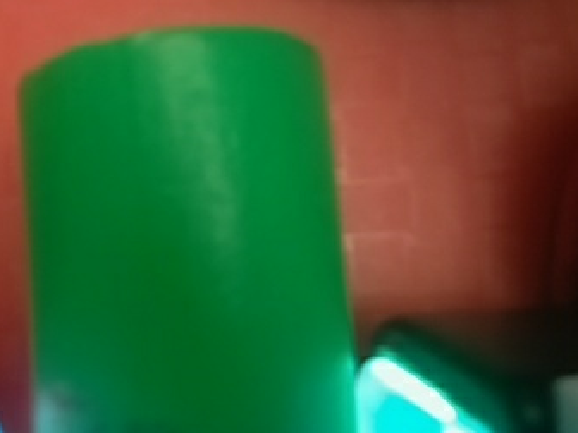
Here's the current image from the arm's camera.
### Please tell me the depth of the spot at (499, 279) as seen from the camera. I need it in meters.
Roughly 0.08 m from the viewpoint.

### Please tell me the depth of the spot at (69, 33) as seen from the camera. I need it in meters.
Roughly 0.07 m from the viewpoint.

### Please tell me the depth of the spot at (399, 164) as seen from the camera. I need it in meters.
Roughly 0.08 m from the viewpoint.

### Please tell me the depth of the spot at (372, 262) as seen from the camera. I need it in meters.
Roughly 0.08 m from the viewpoint.

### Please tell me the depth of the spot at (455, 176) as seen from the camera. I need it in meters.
Roughly 0.08 m from the viewpoint.

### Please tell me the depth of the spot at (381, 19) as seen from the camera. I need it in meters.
Roughly 0.08 m from the viewpoint.

